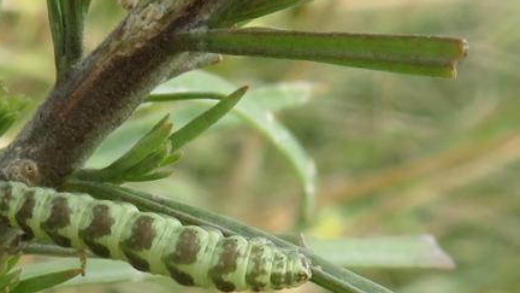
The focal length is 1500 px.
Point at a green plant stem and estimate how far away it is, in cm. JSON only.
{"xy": [337, 50], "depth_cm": 8.1}
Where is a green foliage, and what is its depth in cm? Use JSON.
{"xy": [160, 146], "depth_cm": 9.2}
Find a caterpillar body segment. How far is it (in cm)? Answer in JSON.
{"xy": [145, 238], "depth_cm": 9.4}
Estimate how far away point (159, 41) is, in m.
0.087
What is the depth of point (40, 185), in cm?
9.3
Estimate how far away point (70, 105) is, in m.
0.090
